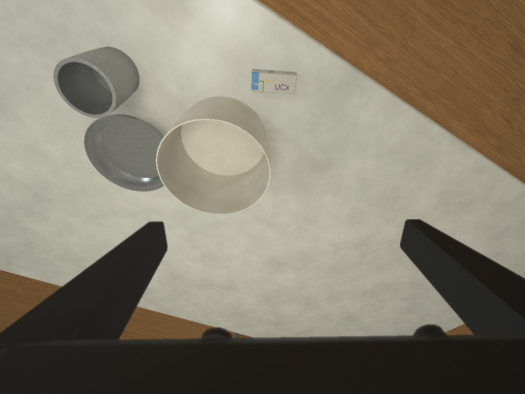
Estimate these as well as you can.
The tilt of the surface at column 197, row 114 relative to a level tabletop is 90 degrees.
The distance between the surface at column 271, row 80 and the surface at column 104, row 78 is 8.6 inches.
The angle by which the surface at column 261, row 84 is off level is 0 degrees.
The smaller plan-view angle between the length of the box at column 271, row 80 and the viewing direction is 88 degrees.
